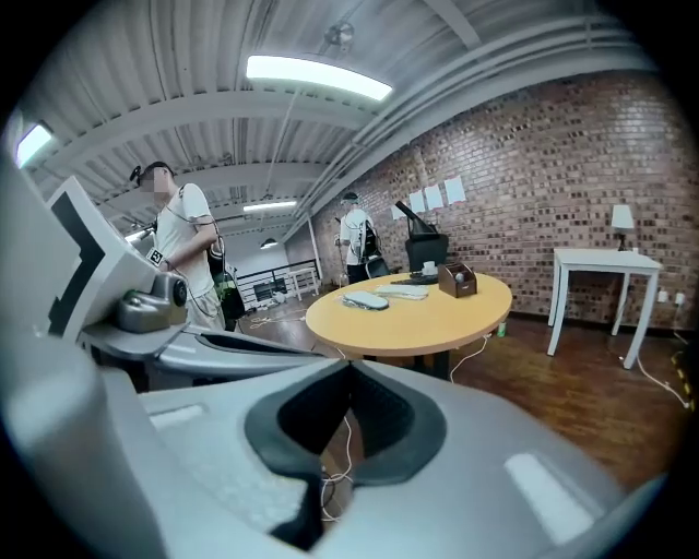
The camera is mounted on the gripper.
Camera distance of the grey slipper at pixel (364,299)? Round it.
Close to 0.72 m.
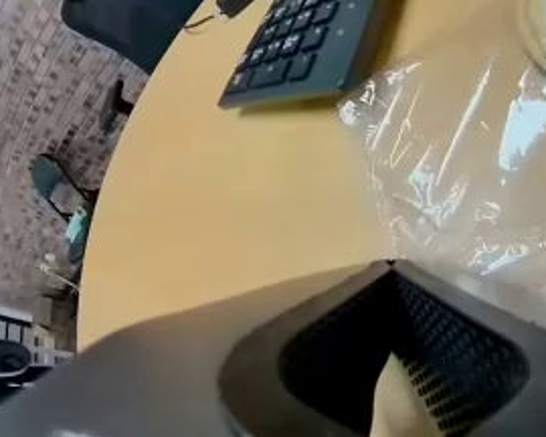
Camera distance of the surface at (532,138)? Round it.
Close to 0.09 m.
